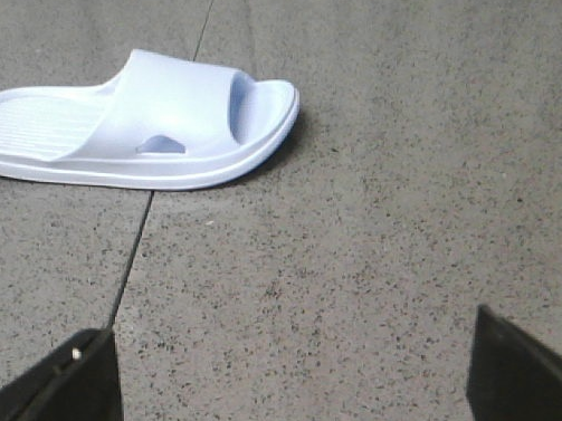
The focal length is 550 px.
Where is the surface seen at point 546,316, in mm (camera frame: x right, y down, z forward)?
(136, 54, 283)

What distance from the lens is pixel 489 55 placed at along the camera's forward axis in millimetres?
477

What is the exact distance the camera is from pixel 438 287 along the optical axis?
0.300m

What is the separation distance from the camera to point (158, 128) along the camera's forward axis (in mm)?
357

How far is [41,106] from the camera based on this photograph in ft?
1.328

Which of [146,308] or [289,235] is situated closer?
[146,308]

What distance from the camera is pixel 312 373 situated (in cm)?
26.7

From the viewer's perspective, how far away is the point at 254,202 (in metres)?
0.358

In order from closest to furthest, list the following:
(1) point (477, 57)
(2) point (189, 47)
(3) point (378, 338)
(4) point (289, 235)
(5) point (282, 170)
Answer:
(3) point (378, 338) < (4) point (289, 235) < (5) point (282, 170) < (1) point (477, 57) < (2) point (189, 47)

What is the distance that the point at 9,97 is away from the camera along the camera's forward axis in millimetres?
412

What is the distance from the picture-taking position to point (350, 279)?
1.009 feet

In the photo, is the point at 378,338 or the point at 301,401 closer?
the point at 301,401

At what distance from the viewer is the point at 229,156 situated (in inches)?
14.11

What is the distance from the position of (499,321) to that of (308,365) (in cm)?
17.3

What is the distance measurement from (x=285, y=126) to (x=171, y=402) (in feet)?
0.639

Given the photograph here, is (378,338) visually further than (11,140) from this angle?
No

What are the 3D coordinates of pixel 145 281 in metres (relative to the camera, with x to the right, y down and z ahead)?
(-0.077, 0.041, 0.315)

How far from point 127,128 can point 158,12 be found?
0.271m

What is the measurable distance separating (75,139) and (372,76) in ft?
0.794

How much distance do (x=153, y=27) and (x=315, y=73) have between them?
0.613ft

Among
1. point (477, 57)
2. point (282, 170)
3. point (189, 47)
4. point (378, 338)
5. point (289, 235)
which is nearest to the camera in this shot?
point (378, 338)

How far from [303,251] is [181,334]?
0.085 meters

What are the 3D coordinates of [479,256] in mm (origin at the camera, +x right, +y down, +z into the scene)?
(113, 26, 314)
